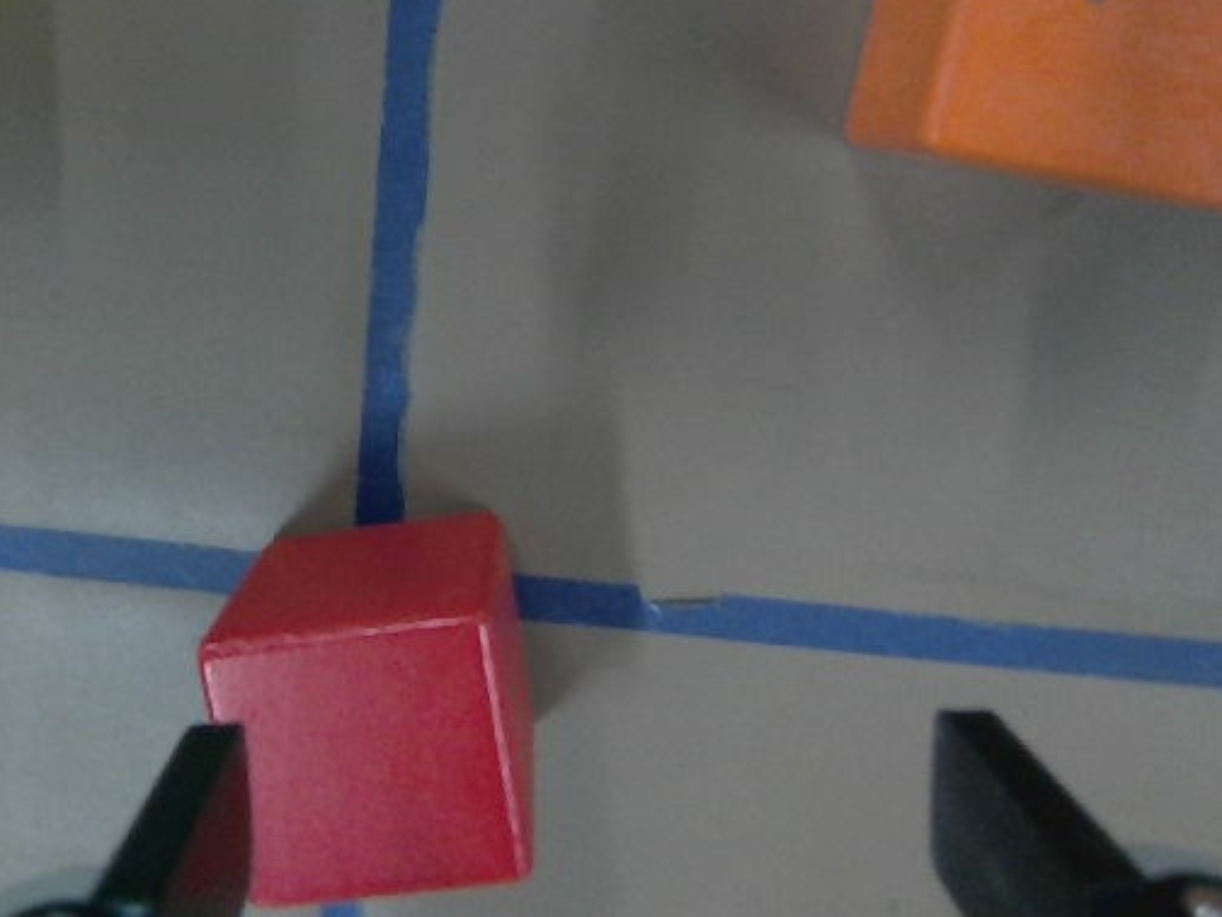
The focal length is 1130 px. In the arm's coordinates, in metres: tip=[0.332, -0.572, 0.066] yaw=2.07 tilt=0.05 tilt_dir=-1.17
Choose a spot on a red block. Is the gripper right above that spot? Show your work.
Red block: pixel (369, 707)
Going straight down, the gripper lands at: (575, 580)
Error right in the image ≈ -0.034 m
Error up in the image ≈ -0.004 m
Image right, in the arm's axes = (cos(yaw), sin(yaw)) = (cos(2.07), sin(2.07)) = (-0.479, 0.878)
Image up, in the arm's axes = (-sin(yaw), cos(yaw)) = (-0.878, -0.479)
Move = error right · image right + error up · image up = -0.034 · (-0.479, 0.878) + (-0.004) · (-0.878, -0.479) = (0.020, -0.028) m
New position = tip + move = (0.332, -0.572) + (0.020, -0.028) = (0.352, -0.600) m
Distance to move = √(0.020² + (-0.028)²) = 0.034 m
Lined up (within 0.02 m)? 0.034 ≥ 0.02, so no
